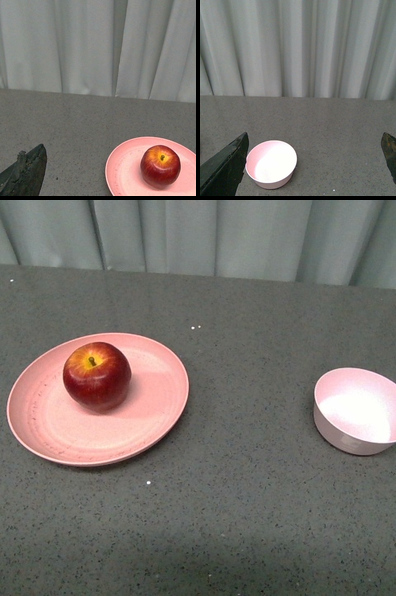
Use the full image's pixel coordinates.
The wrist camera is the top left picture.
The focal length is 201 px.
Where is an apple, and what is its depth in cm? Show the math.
Location: (159, 166)
Edges: (145, 151), (174, 181)
Span in pixels = √((174 − 145)² + (181 − 151)²) = 42 px
Real span ≈ 7.6 cm
Distance from the camera = focal length × real span ÷ span in pixels = 201 × 7.6 ÷ 42 = 36.4 cm
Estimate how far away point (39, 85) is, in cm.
75.0
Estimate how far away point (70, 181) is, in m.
0.42
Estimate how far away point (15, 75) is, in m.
0.73
